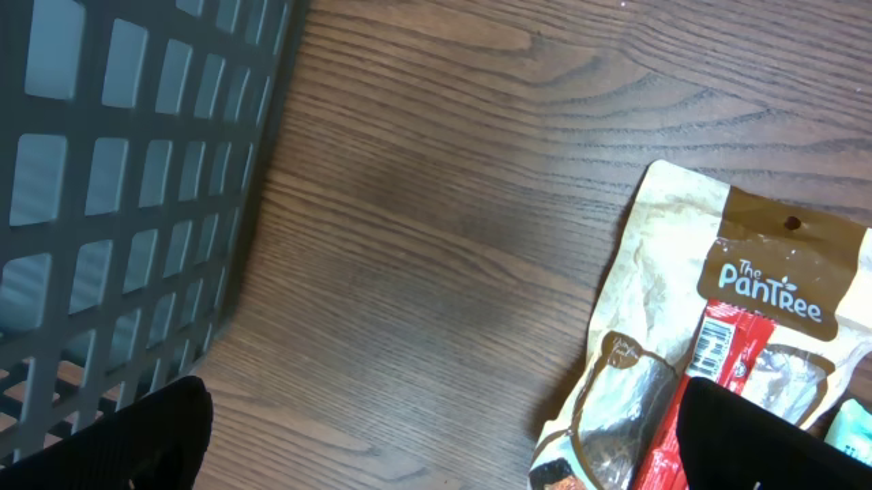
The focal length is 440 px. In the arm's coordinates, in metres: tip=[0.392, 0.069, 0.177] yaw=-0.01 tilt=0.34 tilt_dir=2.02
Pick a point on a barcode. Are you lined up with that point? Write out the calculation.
Barcode: pixel (715, 332)
Where the gripper would land: (481, 258)
Gap right in the picture ≈ 0.123 m
Gap up in the picture ≈ -0.029 m
Picture right, in the arm's axes = (cos(yaw), sin(yaw)) = (cos(-0.01), sin(-0.01)) = (1.000, -0.010)
Picture up, in the arm's axes = (-sin(yaw), cos(yaw)) = (0.010, 1.000)
Move = gap right · picture right + gap up · picture up = 0.123 · (1.000, -0.010) + (-0.029) · (0.010, 1.000) = (0.123, -0.030) m
New position = tip + move = (0.392, 0.069) + (0.123, -0.030) = (0.515, 0.039) m
Length of the move = √(0.123² + (-0.030)²) = 0.127 m
Lined up (within 0.02 m)? 0.127 ≥ 0.02, so no
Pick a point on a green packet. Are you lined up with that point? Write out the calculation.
Green packet: pixel (849, 436)
Where the gripper would land: (481, 258)
Gap right in the picture ≈ 0.202 m
Gap up in the picture ≈ -0.087 m
Picture right, in the arm's axes = (cos(yaw), sin(yaw)) = (cos(-0.01), sin(-0.01)) = (1.000, -0.010)
Picture up, in the arm's axes = (-sin(yaw), cos(yaw)) = (0.010, 1.000)
Move = gap right · picture right + gap up · picture up = 0.202 · (1.000, -0.010) + (-0.087) · (0.010, 1.000) = (0.201, -0.089) m
New position = tip + move = (0.392, 0.069) + (0.201, -0.089) = (0.593, -0.020) m
Length of the move = √(0.201² + (-0.089)²) = 0.220 m
Lined up (within 0.02 m)? 0.220 ≥ 0.02, so no
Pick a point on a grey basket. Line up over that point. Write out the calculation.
Grey basket: pixel (141, 79)
Where the gripper would land: (481, 258)
Gap right in the picture ≈ -0.102 m
Gap up in the picture ≈ 0.078 m
Picture right, in the arm's axes = (cos(yaw), sin(yaw)) = (cos(-0.01), sin(-0.01)) = (1.000, -0.010)
Picture up, in the arm's axes = (-sin(yaw), cos(yaw)) = (0.010, 1.000)
Move = gap right · picture right + gap up · picture up = -0.102 · (1.000, -0.010) + 0.078 · (0.010, 1.000) = (-0.101, 0.079) m
New position = tip + move = (0.392, 0.069) + (-0.101, 0.079) = (0.291, 0.148) m
Length of the move = √((-0.101)² + 0.079²) = 0.128 m
Lined up before the move (within 0.02 m)? 0.128 ≥ 0.02, so no
